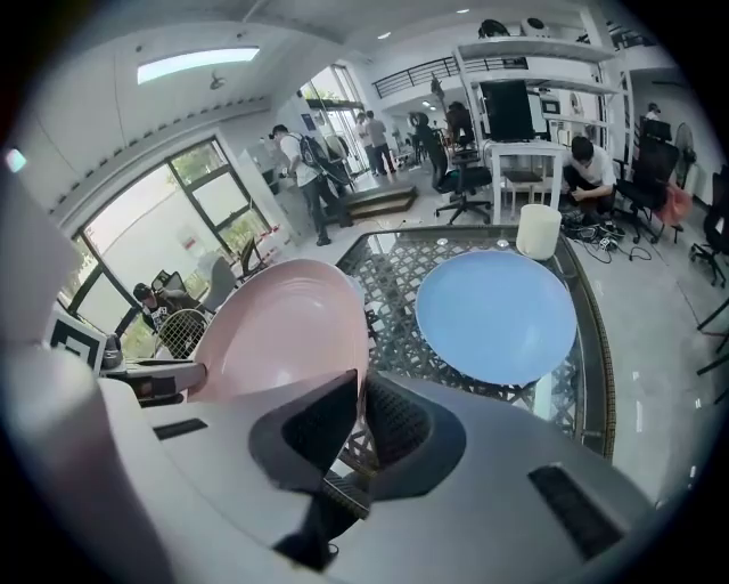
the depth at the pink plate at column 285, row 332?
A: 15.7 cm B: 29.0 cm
A: 15.7 cm
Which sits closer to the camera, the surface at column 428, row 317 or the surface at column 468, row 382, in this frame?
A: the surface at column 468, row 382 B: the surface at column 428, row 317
A: the surface at column 468, row 382
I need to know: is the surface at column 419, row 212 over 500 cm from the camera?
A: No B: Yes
A: No
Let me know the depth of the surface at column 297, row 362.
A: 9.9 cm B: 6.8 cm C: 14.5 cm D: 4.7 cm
C: 14.5 cm
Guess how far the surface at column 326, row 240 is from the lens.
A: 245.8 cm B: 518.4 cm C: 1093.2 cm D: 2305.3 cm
A: 245.8 cm
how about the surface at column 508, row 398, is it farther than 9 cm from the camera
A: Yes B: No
A: Yes
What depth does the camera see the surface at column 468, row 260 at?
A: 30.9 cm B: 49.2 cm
A: 30.9 cm
